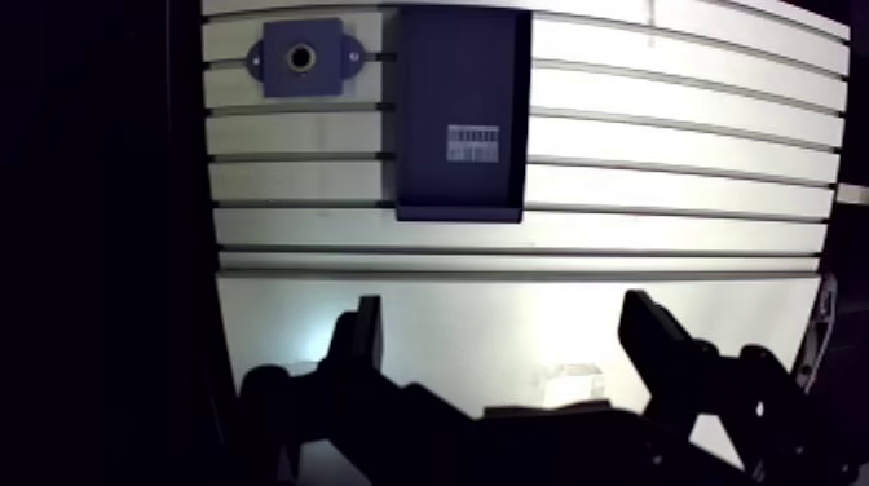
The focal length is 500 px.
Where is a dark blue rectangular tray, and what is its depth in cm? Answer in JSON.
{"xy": [462, 79], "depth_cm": 46.1}
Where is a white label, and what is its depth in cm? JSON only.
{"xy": [473, 141], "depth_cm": 48.1}
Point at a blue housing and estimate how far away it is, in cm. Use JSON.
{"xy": [301, 57], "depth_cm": 43.9}
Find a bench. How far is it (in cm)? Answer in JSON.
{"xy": [673, 141], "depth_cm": 48.5}
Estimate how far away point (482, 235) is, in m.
0.522
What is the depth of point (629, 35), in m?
0.447
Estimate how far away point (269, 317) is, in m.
0.541
